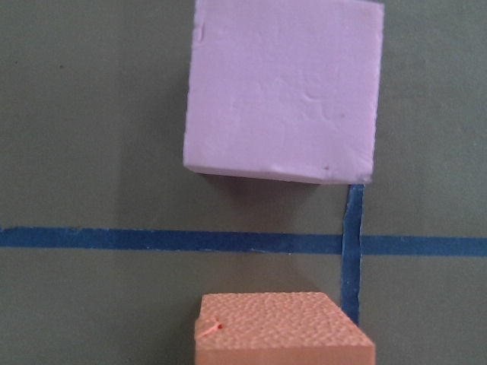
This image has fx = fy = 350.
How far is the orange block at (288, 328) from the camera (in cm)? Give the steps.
True span ≈ 6.0 cm
Edge pixels: (195, 328), (359, 328)
Span in the image = 359 − 195 = 164 px
Depth = focal length × true span / span in the image = 350 × 6.0 / 164 = 12.8 cm
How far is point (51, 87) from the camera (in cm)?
16.5
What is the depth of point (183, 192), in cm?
16.9
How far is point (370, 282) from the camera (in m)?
0.176
